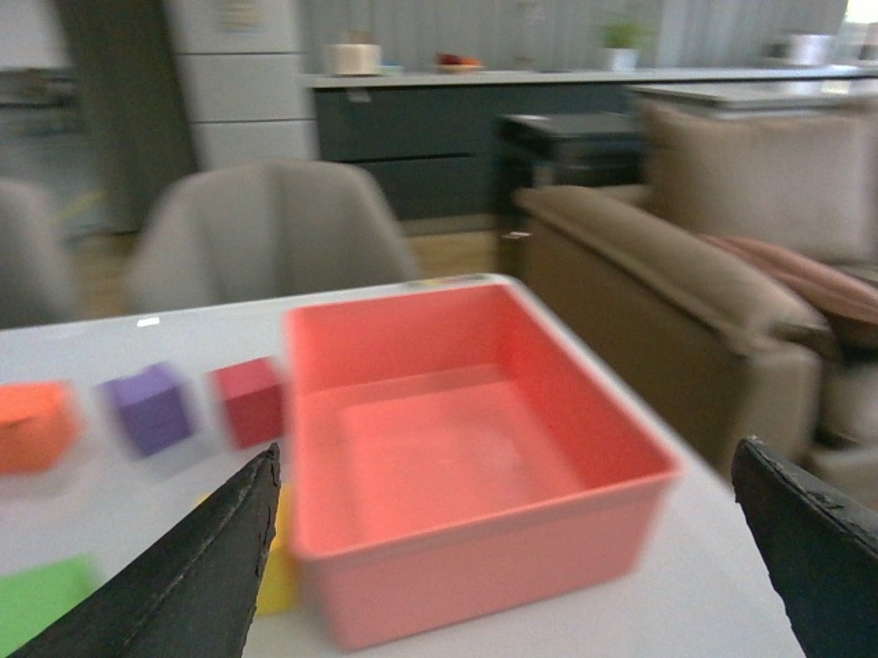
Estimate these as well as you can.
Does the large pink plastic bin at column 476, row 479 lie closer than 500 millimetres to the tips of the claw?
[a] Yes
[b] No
a
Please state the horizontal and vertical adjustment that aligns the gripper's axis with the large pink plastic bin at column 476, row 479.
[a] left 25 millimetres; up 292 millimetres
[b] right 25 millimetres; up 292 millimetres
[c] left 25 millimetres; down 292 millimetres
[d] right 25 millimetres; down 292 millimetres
d
